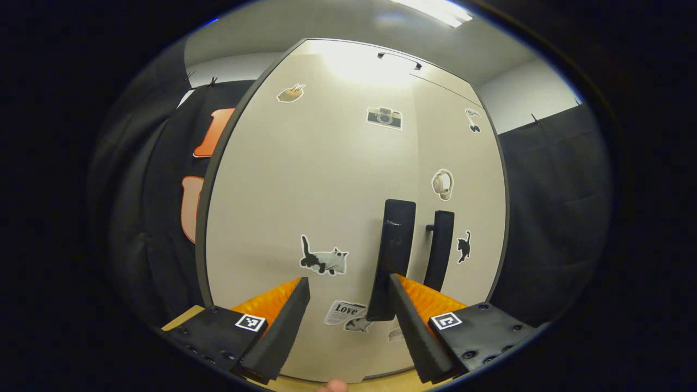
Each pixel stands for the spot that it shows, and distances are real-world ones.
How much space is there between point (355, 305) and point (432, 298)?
0.360 ft

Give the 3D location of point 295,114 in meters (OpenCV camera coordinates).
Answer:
(-0.068, -0.127, 0.201)

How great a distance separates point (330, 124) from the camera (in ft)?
0.68

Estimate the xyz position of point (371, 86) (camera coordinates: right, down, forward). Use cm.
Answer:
(4.1, -20.7, 23.1)

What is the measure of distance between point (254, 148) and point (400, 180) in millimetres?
186

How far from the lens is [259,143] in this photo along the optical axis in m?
0.19

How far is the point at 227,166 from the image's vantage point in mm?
174

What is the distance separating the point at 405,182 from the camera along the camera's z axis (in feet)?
0.69

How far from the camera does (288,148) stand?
0.19 meters

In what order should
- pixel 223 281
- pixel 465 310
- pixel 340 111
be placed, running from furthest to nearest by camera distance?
pixel 340 111 → pixel 223 281 → pixel 465 310

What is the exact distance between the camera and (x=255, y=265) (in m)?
0.16

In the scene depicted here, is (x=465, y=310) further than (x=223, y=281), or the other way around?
(x=223, y=281)

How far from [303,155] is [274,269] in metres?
0.15

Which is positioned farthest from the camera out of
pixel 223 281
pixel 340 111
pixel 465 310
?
pixel 340 111

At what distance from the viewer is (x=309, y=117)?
0.20 m

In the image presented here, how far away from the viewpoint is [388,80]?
0.24 m

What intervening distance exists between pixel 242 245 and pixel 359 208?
0.14 m

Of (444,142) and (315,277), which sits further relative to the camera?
(444,142)

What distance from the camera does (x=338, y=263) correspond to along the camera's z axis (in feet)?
0.58

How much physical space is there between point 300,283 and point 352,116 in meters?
0.23

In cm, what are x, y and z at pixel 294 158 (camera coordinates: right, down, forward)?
(-6.0, -5.2, 19.2)

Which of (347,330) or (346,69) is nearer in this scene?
(347,330)

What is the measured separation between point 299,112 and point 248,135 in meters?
0.07
